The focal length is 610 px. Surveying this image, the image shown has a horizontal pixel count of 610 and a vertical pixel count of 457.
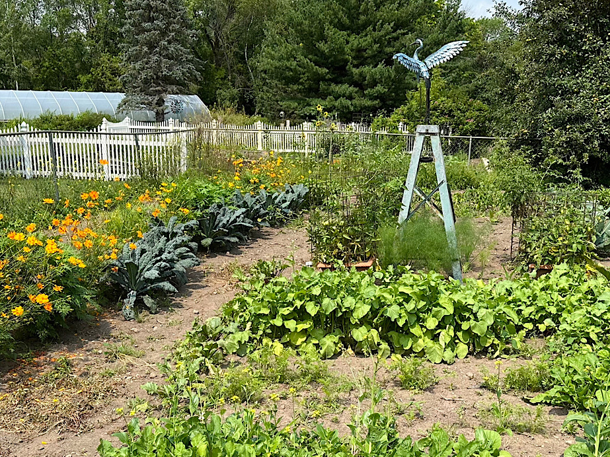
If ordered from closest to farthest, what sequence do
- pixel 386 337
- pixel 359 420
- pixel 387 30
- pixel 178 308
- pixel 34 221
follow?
pixel 359 420, pixel 386 337, pixel 178 308, pixel 34 221, pixel 387 30

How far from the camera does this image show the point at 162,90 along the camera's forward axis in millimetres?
31609

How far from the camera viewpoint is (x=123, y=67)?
3334cm

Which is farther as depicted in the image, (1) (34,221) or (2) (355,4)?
(2) (355,4)

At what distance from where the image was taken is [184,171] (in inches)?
411

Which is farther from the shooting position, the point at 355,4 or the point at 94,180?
the point at 355,4

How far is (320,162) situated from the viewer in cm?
1215

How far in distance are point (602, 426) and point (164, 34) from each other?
32.9 meters

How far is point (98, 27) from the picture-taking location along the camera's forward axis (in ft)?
159

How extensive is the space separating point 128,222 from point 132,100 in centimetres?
2631

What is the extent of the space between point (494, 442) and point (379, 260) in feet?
11.2

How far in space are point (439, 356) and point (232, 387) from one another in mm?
1455

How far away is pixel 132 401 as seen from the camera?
3630 millimetres

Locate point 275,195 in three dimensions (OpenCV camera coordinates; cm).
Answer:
(-44, -50, 934)

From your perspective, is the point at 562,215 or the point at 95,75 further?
the point at 95,75

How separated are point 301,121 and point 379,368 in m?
24.5

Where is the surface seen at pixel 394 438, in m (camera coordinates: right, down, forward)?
(0.40, 0.94, 2.68)

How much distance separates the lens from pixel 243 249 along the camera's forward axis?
7654 millimetres

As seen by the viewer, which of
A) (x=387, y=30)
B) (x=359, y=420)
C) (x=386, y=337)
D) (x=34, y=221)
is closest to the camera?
(x=359, y=420)

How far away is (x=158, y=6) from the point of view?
106 ft

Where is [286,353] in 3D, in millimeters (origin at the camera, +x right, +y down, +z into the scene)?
(-123, 839, 4048)

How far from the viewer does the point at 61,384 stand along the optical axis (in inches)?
153

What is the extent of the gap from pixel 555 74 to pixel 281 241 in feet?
26.7
